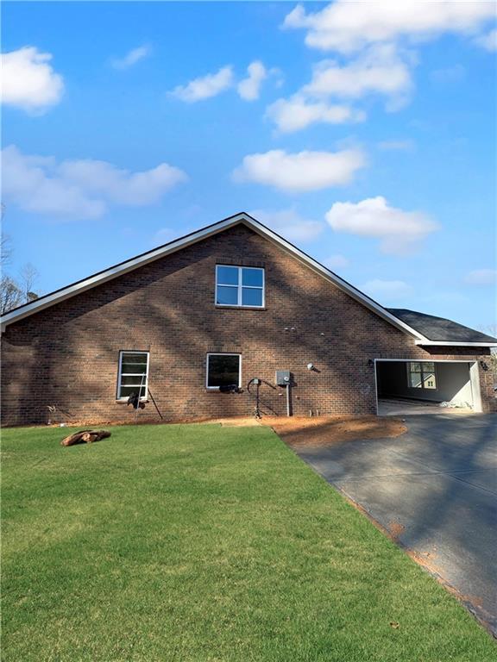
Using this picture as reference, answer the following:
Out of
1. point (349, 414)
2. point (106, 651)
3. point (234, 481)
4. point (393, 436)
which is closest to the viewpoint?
point (106, 651)

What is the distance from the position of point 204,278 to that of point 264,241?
3001 mm

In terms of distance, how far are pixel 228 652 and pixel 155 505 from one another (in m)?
2.70

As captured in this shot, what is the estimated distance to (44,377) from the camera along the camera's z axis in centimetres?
1171

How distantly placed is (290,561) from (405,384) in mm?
20425

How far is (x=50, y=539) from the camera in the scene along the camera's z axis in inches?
152

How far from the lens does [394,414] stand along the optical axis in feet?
47.4

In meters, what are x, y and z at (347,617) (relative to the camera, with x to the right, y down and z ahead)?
(0.75, 2.19, 2.65)

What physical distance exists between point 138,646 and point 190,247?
1248cm

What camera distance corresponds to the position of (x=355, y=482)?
582 cm

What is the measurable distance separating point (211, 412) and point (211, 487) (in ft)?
24.2

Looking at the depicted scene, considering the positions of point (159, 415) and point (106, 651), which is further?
point (159, 415)

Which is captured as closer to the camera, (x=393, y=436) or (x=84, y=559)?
(x=84, y=559)

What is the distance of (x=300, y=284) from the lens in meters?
14.3

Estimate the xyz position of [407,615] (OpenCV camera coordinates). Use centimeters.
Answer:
(123, 221, 269)

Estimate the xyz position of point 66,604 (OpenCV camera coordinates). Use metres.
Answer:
(-1.46, 2.20, 2.79)

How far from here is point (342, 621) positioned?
2615 millimetres

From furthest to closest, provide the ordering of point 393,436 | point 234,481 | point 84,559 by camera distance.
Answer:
point 393,436, point 234,481, point 84,559

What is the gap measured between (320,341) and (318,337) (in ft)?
0.61

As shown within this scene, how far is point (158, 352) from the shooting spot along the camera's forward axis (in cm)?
1258

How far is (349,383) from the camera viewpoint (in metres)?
14.0

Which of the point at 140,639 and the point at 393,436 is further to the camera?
the point at 393,436

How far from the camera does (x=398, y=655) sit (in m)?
2.31
